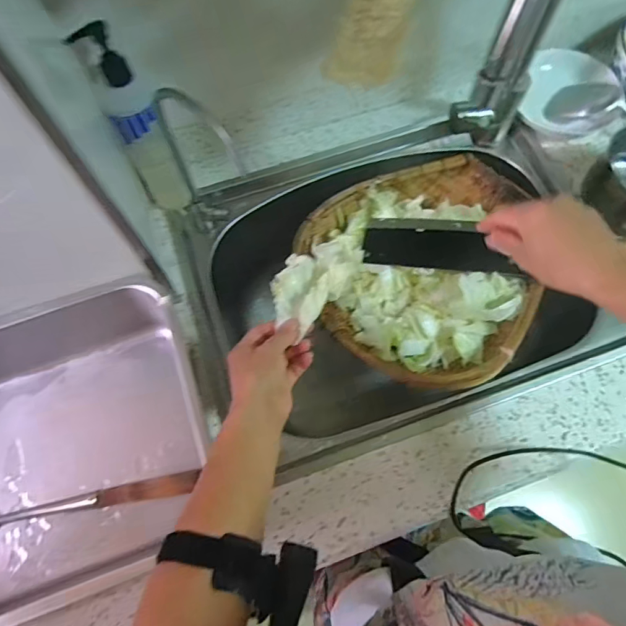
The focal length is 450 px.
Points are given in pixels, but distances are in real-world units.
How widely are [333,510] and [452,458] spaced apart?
148mm

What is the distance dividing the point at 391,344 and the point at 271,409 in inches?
9.69

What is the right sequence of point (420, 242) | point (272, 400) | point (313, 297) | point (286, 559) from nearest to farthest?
point (286, 559)
point (272, 400)
point (313, 297)
point (420, 242)

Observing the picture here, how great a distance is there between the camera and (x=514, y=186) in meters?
0.660

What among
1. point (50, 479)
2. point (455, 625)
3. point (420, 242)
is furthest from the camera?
point (420, 242)

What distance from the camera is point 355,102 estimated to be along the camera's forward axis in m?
0.698

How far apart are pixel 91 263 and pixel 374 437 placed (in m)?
0.451

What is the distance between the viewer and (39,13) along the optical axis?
0.423m

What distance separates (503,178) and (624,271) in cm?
36.6

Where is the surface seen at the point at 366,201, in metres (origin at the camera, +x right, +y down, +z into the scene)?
(0.082, -0.170, 0.688)

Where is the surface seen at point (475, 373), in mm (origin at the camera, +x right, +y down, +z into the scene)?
(207, 76, 570)

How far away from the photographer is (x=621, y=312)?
346mm

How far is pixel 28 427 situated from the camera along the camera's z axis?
535mm

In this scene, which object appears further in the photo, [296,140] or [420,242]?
[420,242]

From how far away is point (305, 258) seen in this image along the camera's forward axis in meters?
0.483

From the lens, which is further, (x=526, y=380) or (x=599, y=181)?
(x=599, y=181)

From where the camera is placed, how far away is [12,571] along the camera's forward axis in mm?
481

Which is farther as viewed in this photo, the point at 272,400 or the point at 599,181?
the point at 599,181

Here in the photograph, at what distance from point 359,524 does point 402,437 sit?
10.8 cm

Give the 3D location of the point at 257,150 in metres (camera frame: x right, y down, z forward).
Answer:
(-0.085, -0.247, 0.682)

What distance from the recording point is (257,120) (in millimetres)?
665

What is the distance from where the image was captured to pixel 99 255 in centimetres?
63.9

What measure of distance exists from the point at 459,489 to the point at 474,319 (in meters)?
0.222
